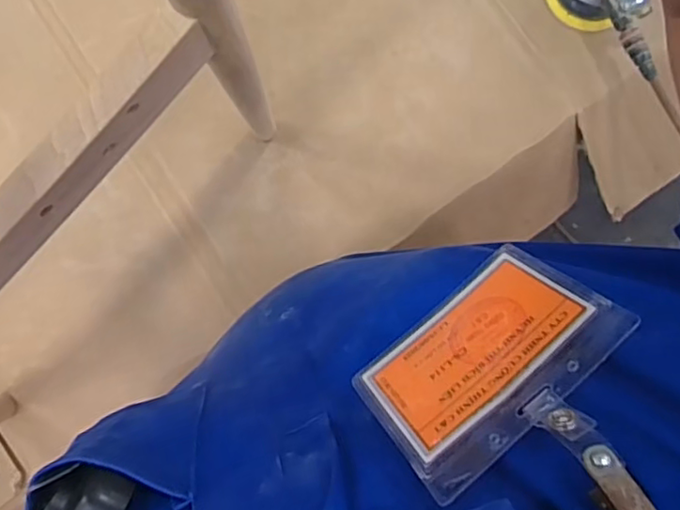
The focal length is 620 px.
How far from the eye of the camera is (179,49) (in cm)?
37.4

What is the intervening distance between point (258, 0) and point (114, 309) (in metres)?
0.441

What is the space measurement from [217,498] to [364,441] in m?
0.066

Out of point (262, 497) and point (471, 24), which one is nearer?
point (262, 497)

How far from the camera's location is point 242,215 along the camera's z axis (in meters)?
0.793

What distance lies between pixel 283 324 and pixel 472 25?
0.552 metres

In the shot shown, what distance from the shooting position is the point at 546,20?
0.780 m

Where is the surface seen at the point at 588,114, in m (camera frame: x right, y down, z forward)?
(0.319, -0.181, 0.774)

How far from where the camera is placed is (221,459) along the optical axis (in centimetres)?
28.7

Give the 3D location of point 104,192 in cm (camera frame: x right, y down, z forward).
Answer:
(-30.0, -8.1, 80.0)

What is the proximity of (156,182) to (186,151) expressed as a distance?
5.5 centimetres

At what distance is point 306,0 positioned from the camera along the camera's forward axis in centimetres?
79.6

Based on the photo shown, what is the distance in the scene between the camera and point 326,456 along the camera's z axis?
0.869ft

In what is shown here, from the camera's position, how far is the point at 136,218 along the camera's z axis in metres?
0.803

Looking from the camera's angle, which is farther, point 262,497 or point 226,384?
point 226,384

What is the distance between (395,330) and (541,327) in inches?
3.00

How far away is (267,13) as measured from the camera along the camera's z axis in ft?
2.607

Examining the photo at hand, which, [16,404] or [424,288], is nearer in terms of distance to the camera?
[424,288]

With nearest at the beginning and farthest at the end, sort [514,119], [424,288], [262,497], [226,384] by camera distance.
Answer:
[262,497] < [424,288] < [226,384] < [514,119]

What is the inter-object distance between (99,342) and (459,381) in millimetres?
651

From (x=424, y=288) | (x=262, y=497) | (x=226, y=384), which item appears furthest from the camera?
(x=226, y=384)

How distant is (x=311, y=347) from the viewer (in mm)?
356

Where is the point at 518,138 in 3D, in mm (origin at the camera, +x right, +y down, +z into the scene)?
(230, -149, 777)
